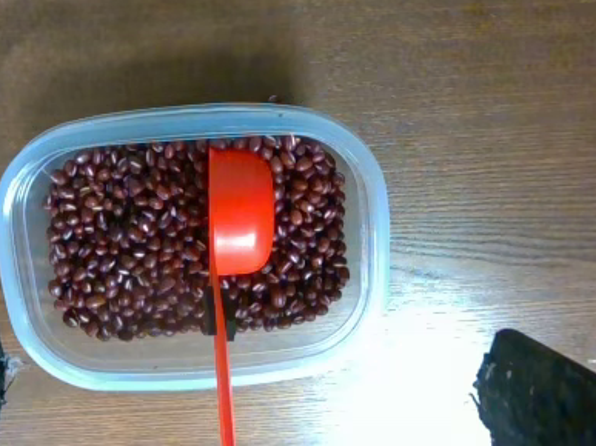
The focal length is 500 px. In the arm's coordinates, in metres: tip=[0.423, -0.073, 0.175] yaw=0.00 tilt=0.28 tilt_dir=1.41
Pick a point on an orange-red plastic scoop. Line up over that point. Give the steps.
Orange-red plastic scoop: pixel (242, 186)
Going straight down, the gripper lands at: (238, 210)
Gap right in the picture ≈ 0.001 m
Gap up in the picture ≈ 0.010 m
Picture right, in the arm's axes = (cos(yaw), sin(yaw)) = (cos(0.00), sin(0.00)) = (1.000, 0.000)
Picture up, in the arm's axes = (-sin(yaw), cos(yaw)) = (0.000, 1.000)
Move = gap right * picture right + gap up * picture up = 0.001 * (1.000, 0.000) + 0.010 * (0.000, 1.000) = (0.001, 0.010) m
New position = tip + move = (0.423, -0.073) + (0.001, 0.010) = (0.424, -0.063) m
Length of the move = sqrt(0.001^2 + 0.010^2) = 0.010 m
Lined up to begin with (within 0.02 m)? 0.010 < 0.02, so yes
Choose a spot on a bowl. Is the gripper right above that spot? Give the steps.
Bowl: pixel (164, 362)
Going straight down, the gripper lands at: (238, 210)
Gap right in the picture ≈ -0.034 m
Gap up in the picture ≈ -0.073 m
Picture right, in the arm's axes = (cos(yaw), sin(yaw)) = (cos(0.00), sin(0.00)) = (1.000, 0.000)
Picture up, in the arm's axes = (-sin(yaw), cos(yaw)) = (0.000, 1.000)
Move = gap right * picture right + gap up * picture up = -0.034 * (1.000, 0.000) + (-0.073) * (0.000, 1.000) = (-0.034, -0.073) m
New position = tip + move = (0.423, -0.073) + (-0.034, -0.073) = (0.389, -0.146) m
Length of the move = sqrt((-0.034)^2 + (-0.073)^2) = 0.081 m
Lined up (within 0.02 m)? 0.081 >= 0.02, so no
